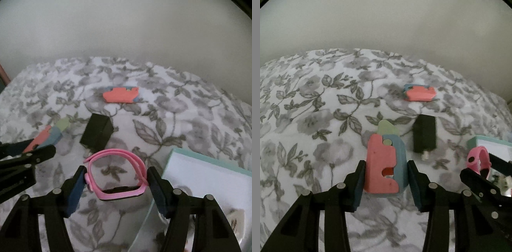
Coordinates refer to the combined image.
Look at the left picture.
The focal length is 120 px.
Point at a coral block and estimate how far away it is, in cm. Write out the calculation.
Position in the image: (122, 95)
Endpoints: (102, 95), (138, 95)
Span in the image = 138 − 102 = 36 px
Physical span ≈ 6.9 cm
Distance = focal length × physical span ÷ span in the image = 120 × 6.9 ÷ 36 = 23.0 cm
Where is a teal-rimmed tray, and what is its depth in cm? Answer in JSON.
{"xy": [216, 162], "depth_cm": 13.2}
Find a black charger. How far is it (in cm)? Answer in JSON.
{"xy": [97, 133], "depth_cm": 16.9}
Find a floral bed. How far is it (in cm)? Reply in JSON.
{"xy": [181, 116], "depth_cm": 20.1}
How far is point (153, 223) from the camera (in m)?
0.129
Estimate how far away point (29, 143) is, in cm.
14.7
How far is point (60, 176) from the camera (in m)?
0.180
